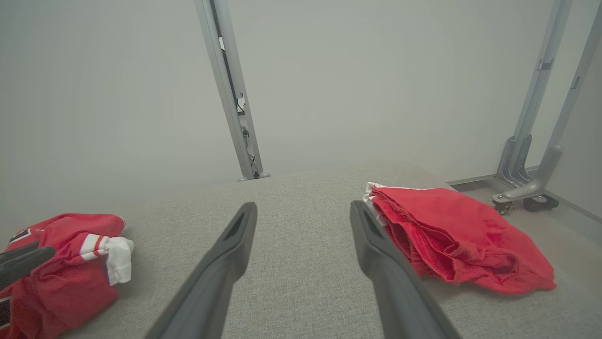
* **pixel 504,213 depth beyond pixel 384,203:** 56 cm
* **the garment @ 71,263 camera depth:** 20 cm
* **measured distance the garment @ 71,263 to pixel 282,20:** 66 cm
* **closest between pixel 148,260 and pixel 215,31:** pixel 148,260
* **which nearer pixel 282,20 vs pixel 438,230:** pixel 438,230
